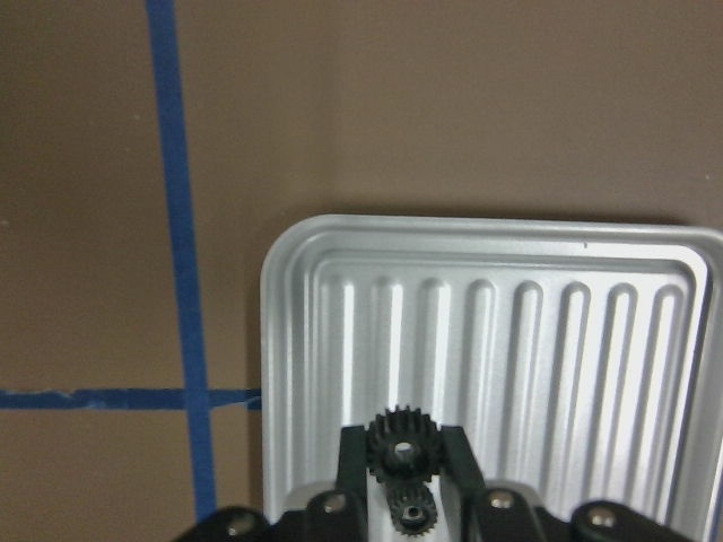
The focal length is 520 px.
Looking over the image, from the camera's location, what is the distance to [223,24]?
0.639 feet

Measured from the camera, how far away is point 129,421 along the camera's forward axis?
227mm

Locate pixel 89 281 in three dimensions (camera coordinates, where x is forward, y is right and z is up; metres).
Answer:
(0.214, -0.114, -0.006)

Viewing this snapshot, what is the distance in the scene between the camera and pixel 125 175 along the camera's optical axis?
0.205 m

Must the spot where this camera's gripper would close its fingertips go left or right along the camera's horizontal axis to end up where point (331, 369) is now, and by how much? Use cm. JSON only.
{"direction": "left", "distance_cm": 2.7}

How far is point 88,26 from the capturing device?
7.61 inches

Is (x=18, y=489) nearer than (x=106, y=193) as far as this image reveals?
No

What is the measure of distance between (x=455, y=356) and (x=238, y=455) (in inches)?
4.17

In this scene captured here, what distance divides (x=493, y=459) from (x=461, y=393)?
0.118 ft

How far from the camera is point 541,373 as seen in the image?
0.747 ft

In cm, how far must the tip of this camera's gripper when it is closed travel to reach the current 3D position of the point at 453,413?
7.6

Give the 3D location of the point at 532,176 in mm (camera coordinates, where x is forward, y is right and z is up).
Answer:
(211, 66, 37)

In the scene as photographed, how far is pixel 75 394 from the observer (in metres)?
0.224

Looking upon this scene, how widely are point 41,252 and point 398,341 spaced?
150mm

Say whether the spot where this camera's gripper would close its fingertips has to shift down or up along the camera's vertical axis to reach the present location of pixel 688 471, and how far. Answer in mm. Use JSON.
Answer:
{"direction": "down", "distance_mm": 33}

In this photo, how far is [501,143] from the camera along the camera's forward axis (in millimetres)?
208

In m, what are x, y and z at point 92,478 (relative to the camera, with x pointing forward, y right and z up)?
(0.232, -0.123, -0.094)

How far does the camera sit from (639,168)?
0.212 meters

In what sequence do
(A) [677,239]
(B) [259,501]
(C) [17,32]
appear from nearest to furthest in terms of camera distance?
(C) [17,32] → (A) [677,239] → (B) [259,501]

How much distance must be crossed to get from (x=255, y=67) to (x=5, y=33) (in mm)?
93

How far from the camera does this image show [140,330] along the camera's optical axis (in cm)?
21.9

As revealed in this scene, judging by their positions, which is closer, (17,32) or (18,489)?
(17,32)

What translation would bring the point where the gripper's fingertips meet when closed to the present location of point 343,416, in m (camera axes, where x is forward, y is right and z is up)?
(0.069, -0.021, -0.005)

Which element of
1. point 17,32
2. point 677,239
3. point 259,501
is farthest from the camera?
point 259,501

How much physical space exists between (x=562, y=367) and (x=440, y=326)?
0.057m

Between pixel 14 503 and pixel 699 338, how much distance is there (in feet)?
1.027
